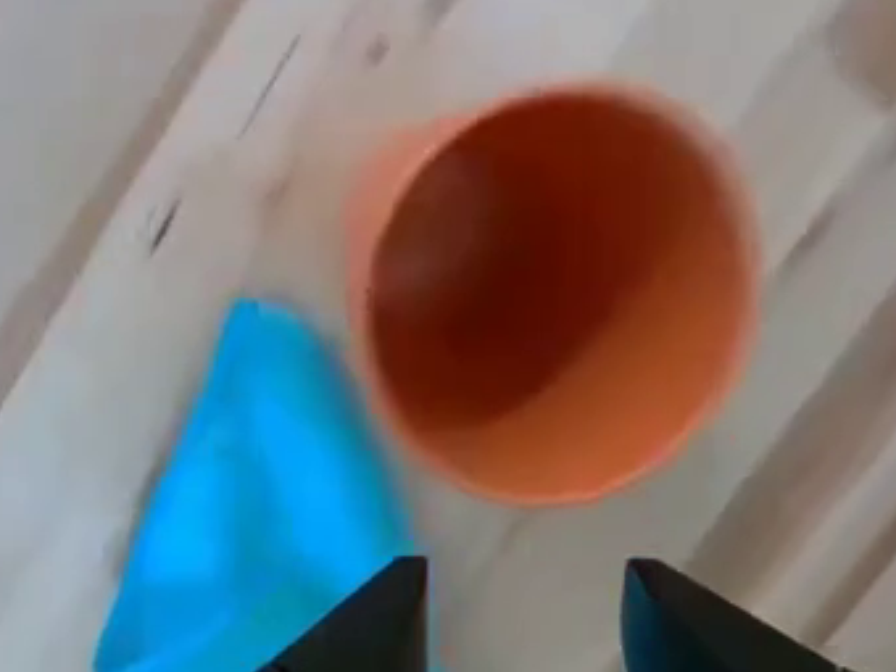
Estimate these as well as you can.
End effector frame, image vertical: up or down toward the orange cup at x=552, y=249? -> Seen from the hand camera, aiming at the orange cup at x=552, y=249 calls for a shift up.
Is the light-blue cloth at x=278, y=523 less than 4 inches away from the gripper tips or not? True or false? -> false
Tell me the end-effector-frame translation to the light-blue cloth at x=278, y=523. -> In the end effector's own frame, reaching the light-blue cloth at x=278, y=523 takes a move of 2.5 inches left, 1.8 inches down and 4.9 inches forward.
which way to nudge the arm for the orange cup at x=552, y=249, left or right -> The side of the gripper that the orange cup at x=552, y=249 is on is the right.
